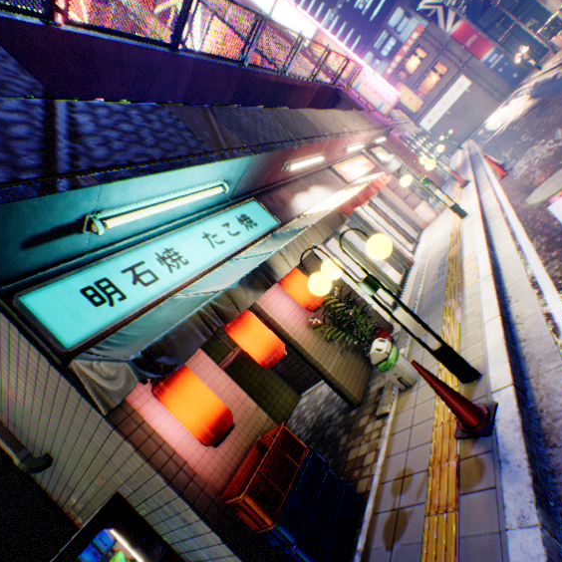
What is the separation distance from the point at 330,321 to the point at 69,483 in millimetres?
4997

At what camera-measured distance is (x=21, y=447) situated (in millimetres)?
4142

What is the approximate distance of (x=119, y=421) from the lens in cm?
288

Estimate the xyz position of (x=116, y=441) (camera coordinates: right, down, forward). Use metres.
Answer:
(-1.55, 1.51, 2.94)

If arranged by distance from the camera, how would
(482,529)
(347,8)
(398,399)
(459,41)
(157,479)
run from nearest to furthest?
(482,529)
(157,479)
(398,399)
(459,41)
(347,8)

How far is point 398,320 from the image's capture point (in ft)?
12.5

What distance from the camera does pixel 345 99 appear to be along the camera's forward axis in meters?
15.7

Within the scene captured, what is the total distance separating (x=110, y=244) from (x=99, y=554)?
3169 mm

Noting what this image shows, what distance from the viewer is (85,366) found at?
109 inches

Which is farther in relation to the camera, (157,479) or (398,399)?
(398,399)

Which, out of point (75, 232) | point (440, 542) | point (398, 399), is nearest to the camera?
point (440, 542)

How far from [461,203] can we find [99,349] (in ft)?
40.0

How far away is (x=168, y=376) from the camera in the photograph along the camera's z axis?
3.31m

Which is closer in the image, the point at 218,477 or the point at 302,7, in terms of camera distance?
the point at 218,477

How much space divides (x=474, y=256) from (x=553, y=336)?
334 cm

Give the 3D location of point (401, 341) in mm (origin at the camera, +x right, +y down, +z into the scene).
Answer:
(2300, 1157, 6171)

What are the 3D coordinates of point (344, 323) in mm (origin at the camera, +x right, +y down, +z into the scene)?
(1338, 898, 6789)

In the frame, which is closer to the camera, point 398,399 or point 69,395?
point 69,395

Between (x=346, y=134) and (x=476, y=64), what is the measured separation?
37905 mm

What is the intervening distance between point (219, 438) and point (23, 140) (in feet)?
11.0

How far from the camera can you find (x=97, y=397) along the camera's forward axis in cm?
284

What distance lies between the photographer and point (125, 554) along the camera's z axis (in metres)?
3.08

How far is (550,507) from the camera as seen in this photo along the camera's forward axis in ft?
7.41
